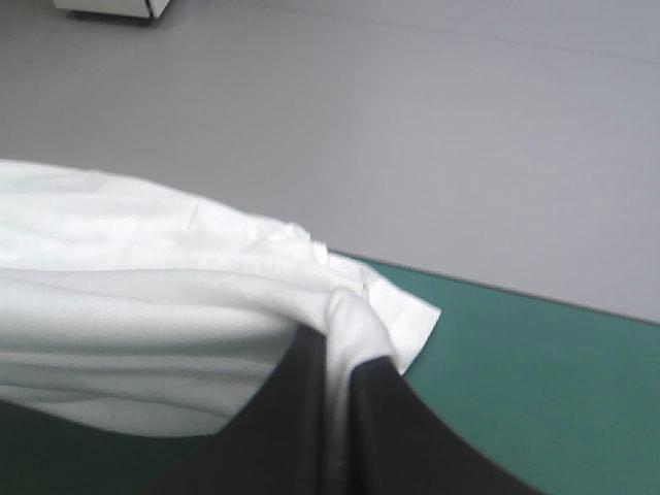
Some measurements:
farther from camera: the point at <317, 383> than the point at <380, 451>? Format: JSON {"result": true}
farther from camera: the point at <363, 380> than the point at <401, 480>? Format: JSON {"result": true}
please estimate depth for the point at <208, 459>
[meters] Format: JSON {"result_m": 0.066}
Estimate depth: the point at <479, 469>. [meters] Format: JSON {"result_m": 0.065}
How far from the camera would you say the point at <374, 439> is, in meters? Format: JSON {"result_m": 0.072}
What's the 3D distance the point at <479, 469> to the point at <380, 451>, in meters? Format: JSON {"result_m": 0.013}
